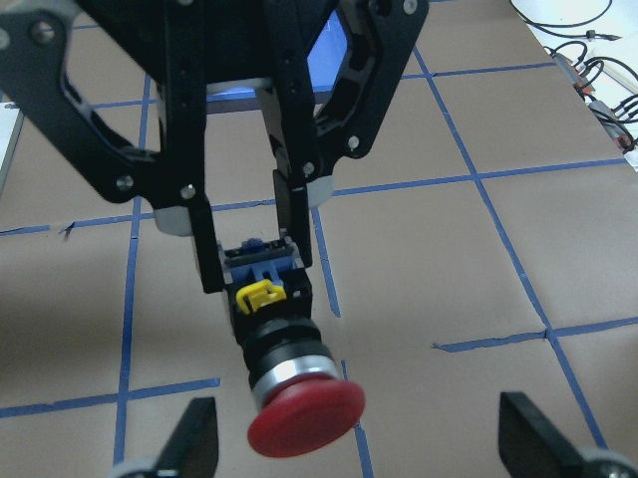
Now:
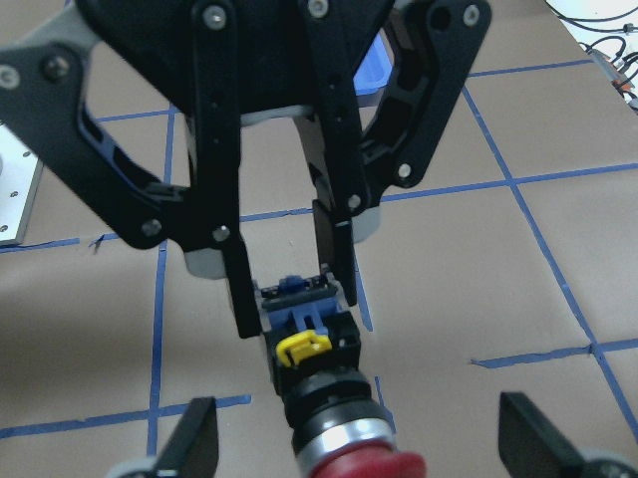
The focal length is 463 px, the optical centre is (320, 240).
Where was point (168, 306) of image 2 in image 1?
[139, 292]
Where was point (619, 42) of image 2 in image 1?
[581, 47]
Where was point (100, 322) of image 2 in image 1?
[69, 307]
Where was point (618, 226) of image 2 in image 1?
[574, 220]
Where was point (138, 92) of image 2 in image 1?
[111, 82]
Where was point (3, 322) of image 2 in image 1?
out of view
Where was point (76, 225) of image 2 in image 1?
[46, 212]
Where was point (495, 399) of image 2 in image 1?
[455, 381]
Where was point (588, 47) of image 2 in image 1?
[552, 51]
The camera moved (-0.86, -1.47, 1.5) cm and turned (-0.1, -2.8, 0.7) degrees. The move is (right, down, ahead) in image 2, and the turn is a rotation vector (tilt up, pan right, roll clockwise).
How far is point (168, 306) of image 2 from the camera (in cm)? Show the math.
Same point in image 1: (139, 292)
Lens distortion: small
Corrected for the turn = (139, 292) rotated by (0.1, 2.8, -0.7) degrees = (165, 292)
Parallax in y = 292 - 306 = -14 px
Pixels from centre = 292 - 240 = 52 px
Depth = (focal length · move down - pixels from centre · move ahead) / parallax = (463 · (-1.47) - 52 · 1.5) / (-14) = (-680.61 - 78) / (-14) = -758.61 / (-14) = 54.2 cm
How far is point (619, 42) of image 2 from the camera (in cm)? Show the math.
Same point in image 1: (581, 47)
Lens distortion: small
Corrected for the turn = (581, 47) rotated by (0.1, 2.8, -0.7) degrees = (609, 37)
Parallax in x = 609 - 619 = -10 px
Pixels from centre = 609 - 320 = 289 px
Depth = (focal length · move right - pixels from centre · move ahead) / parallax = (463 · (-0.86) - 289 · 1.5) / (-10) = (-398.18 - 433.5) / (-10) = -831.68 / (-10) = 83.2 cm
